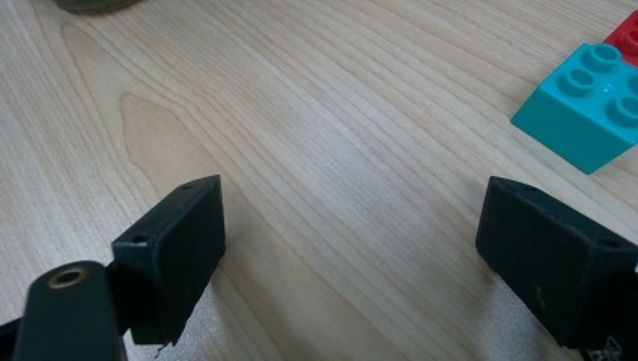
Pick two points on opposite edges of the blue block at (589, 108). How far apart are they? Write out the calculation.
Physical size ≈ 3.1 cm
Opposite edges: (552, 74), (629, 146)
Size in the image = √((629 - 552)² + (146 - 74)²) = 105 px
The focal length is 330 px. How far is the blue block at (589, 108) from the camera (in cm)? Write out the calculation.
Depth = focal length · physical size / size in the image = 330 · 3.1 / 105 = 9.7 cm
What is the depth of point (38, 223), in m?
0.105
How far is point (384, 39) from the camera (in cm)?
14.3
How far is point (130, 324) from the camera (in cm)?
6.1
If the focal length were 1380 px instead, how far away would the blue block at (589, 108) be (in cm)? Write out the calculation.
Depth = focal length · physical size / size in the image = 1380 · 3.1 / 105 = 40.7 cm
